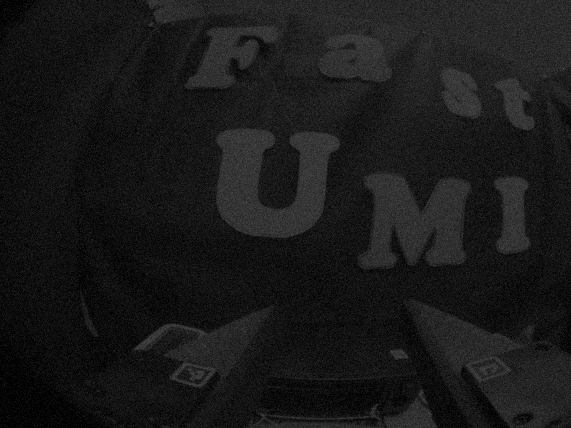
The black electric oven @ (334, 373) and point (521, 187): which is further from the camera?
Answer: point (521, 187)
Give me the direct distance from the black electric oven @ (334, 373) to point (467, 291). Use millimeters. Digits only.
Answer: 546
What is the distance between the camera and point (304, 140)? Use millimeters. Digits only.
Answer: 689
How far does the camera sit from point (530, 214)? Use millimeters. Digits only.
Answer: 617
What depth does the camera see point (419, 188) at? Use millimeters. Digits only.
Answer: 674
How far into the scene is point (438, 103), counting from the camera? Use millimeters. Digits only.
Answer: 674
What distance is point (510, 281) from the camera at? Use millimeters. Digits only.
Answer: 613
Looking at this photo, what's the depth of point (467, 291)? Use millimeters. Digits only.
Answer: 631
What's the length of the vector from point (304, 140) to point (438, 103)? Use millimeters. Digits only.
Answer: 485
